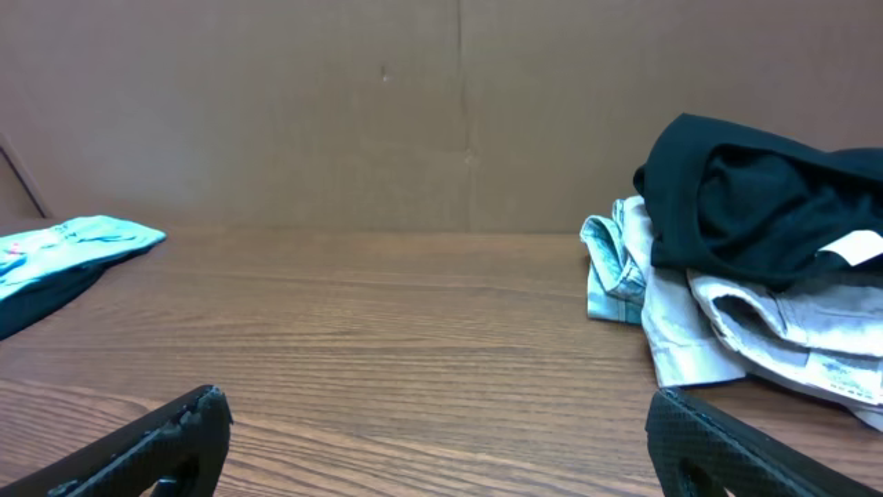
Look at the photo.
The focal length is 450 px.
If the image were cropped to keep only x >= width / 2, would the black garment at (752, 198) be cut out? no
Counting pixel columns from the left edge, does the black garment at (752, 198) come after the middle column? yes
